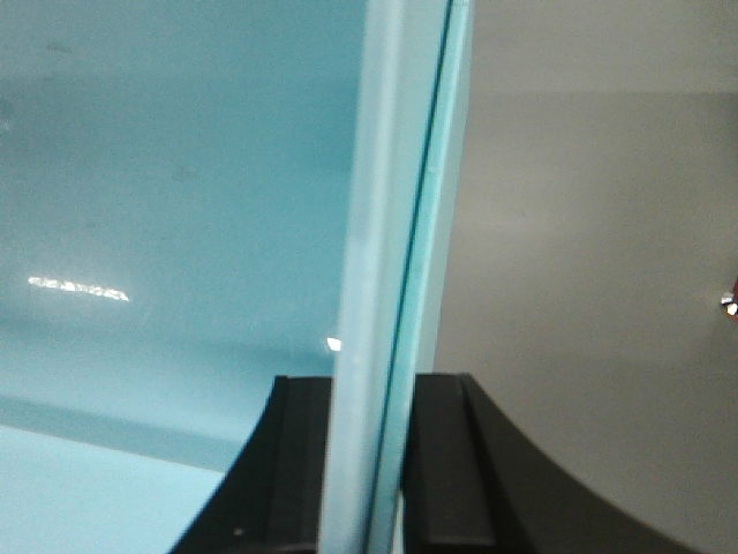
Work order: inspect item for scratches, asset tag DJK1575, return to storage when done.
[request] Say the depth of the spot at <381, 231>. [cm] Tell me briefly.
[reply] 7.9 centimeters.
[request] Looking at this photo, would you say pixel <347, 477> is nearer to the camera than pixel <126, 332>? Return a boolean.
[reply] True
[request] Could you work out the distance between pixel <247, 433> and the spot at <381, 231> (cm)? Tell me briefly.
[reply] Around 17.2 centimeters.
[request] Please identify which of pixel <411, 20> and pixel <247, 433> is nearest the camera. Answer in a sentence.
[reply] Pixel <411, 20> is the nearer one.
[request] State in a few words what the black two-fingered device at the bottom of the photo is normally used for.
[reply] Grasping and holding objects
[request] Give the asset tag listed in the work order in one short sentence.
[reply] The asset tag is DJK1575.
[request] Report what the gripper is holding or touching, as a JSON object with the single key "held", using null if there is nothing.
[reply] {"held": "the edge of a light blue object"}
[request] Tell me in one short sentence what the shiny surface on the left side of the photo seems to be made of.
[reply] It seems to be made of smooth plastic.
